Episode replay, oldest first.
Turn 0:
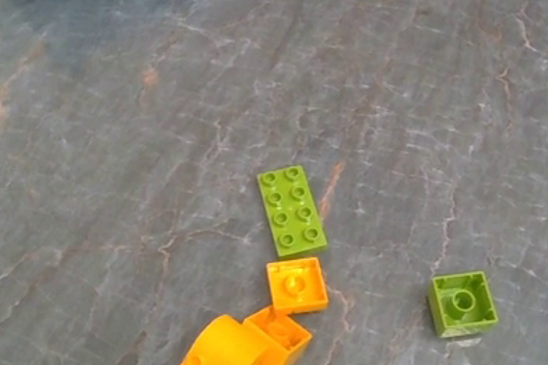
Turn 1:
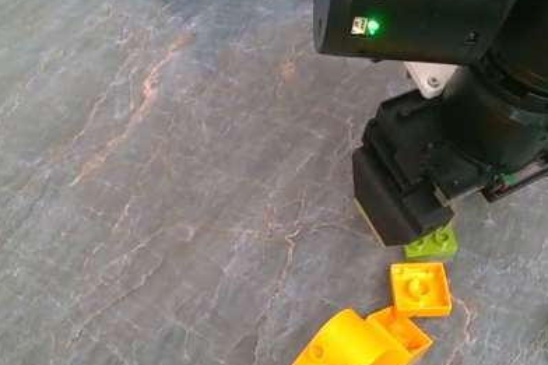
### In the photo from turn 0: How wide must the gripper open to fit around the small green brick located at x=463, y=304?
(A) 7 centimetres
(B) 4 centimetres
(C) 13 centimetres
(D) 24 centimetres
(B)

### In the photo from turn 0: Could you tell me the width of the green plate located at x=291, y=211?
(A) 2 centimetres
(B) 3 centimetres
(B)

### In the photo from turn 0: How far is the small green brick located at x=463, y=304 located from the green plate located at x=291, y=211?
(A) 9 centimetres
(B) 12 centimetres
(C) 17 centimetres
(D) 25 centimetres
(B)

